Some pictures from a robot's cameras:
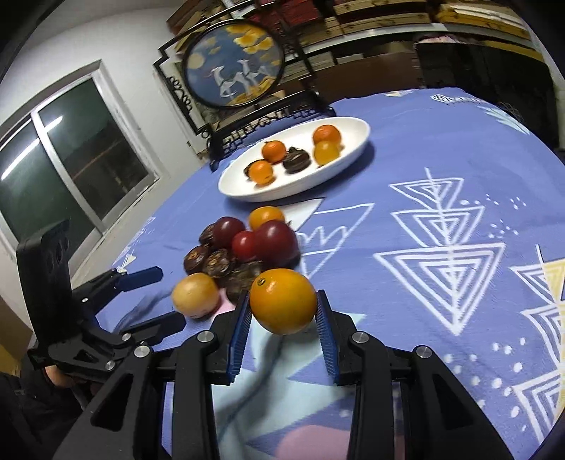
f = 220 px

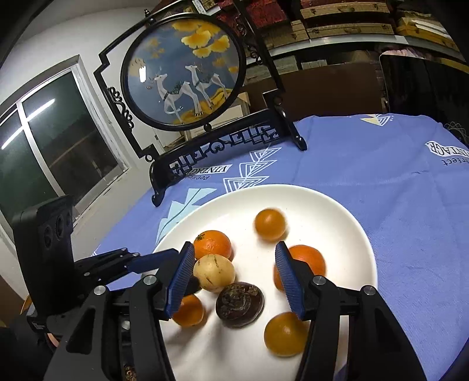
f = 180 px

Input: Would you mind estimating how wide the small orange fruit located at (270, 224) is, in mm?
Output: 34 mm
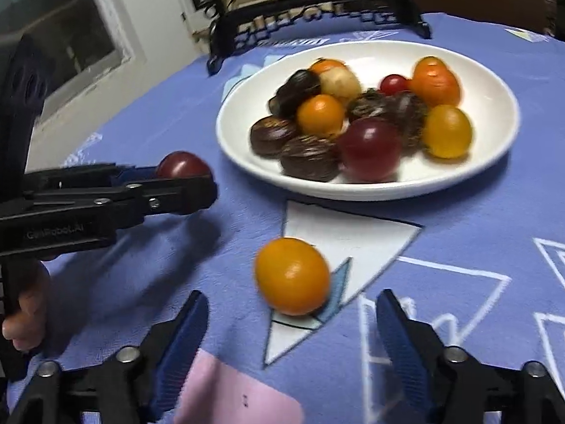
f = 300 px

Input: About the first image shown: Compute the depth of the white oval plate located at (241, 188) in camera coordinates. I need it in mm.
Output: Its depth is about 350 mm.
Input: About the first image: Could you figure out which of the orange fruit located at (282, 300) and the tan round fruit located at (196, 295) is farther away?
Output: I'd go with the tan round fruit.
